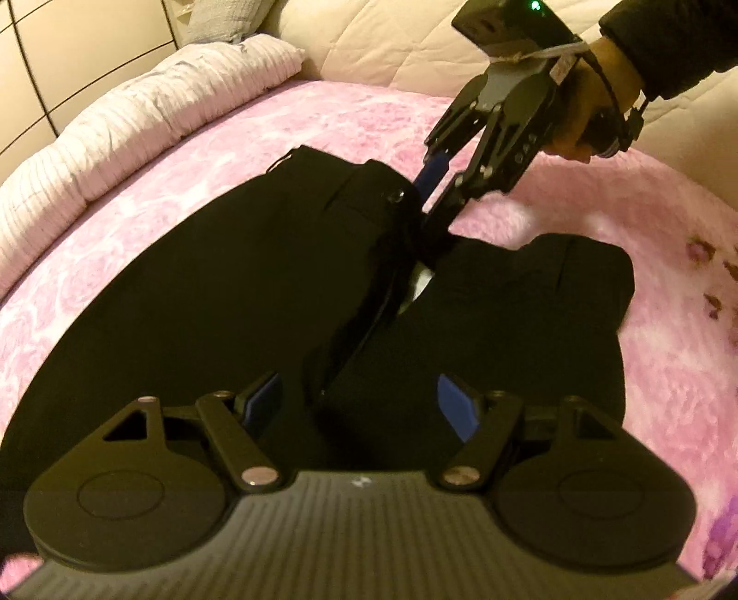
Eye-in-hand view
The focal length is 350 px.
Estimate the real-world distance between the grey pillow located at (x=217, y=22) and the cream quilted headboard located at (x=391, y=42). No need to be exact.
44 centimeters
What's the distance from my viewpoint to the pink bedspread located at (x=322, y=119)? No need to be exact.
It's 50 centimeters away.
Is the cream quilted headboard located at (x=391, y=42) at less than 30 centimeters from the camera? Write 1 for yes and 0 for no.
0
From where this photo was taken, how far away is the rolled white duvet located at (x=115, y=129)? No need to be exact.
That's 47 centimeters.
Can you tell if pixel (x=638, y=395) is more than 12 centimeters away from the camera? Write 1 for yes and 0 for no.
1
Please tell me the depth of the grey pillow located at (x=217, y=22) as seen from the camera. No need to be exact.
I'd say 56 centimeters.
